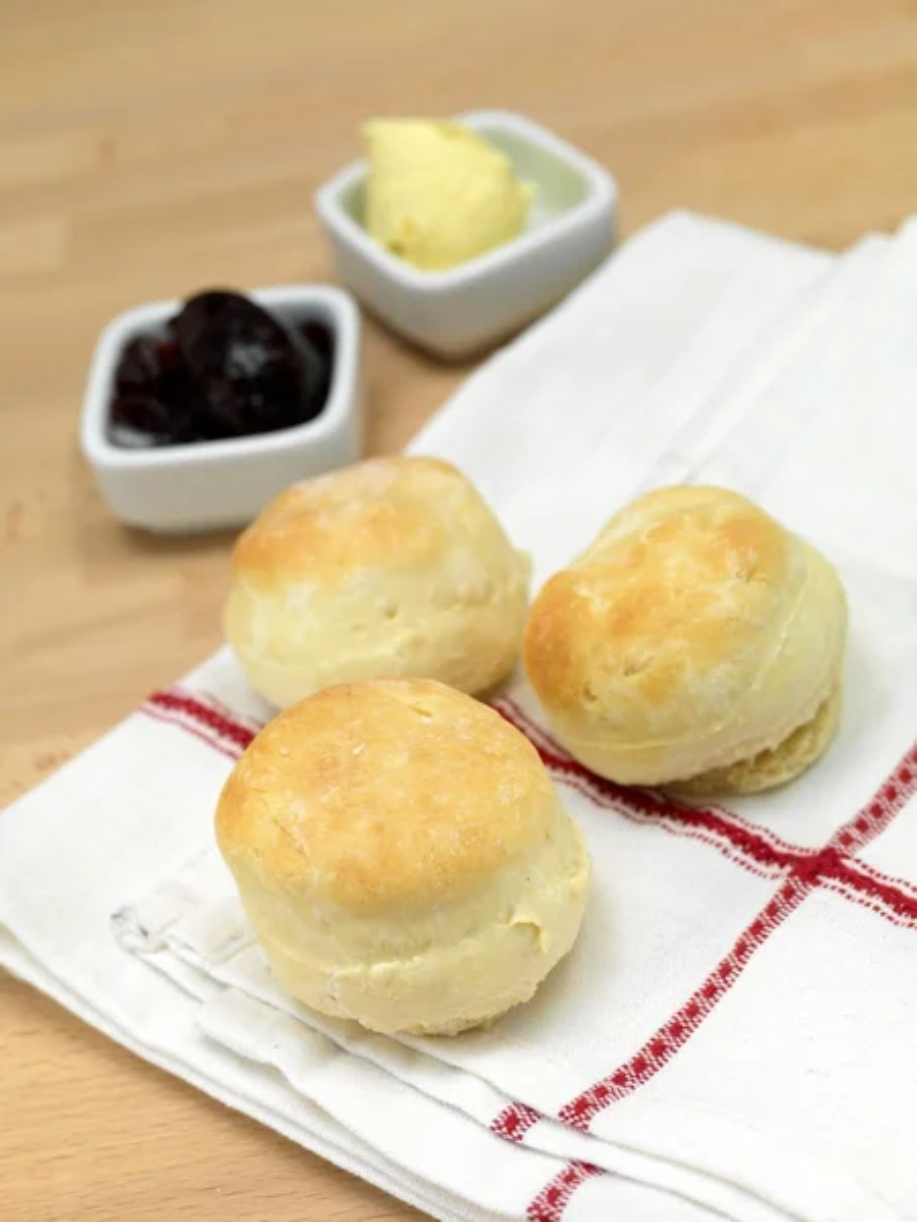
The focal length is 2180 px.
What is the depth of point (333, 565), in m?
0.411
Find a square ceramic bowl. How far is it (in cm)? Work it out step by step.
Location: (492, 273)
Opposite edges: (355, 292), (616, 196)
Size in the image = sqrt((616 - 355)^2 + (292 - 196)^2) = 278 px
True size ≈ 6.7 cm
Distance from the camera = focal length * true size / size in the image = 2180 * 6.7 / 278 = 52.5 cm
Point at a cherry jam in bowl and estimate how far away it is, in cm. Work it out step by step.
Location: (221, 404)
Opposite edges: (92, 467), (357, 335)
Size in the image = sqrt((357 - 92)^2 + (467 - 335)^2) = 296 px
True size ≈ 6.6 cm
Distance from the camera = focal length * true size / size in the image = 2180 * 6.6 / 296 = 48.6 cm
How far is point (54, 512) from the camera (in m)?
0.511
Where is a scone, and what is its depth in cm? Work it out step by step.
Location: (404, 856)
Opposite edges: (261, 734), (543, 978)
Size in the image = sqrt((543 - 261)^2 + (978 - 734)^2) = 373 px
True size ≈ 6.3 cm
Distance from the camera = focal length * true size / size in the image = 2180 * 6.3 / 373 = 36.8 cm
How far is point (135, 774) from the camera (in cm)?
42.7
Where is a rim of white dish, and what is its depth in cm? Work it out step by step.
Location: (223, 447)
Opposite edges: (82, 422), (357, 347)
Size in the image = sqrt((357 - 82)^2 + (422 - 347)^2) = 285 px
True size ≈ 6.5 cm
Distance from the camera = focal length * true size / size in the image = 2180 * 6.5 / 285 = 49.7 cm
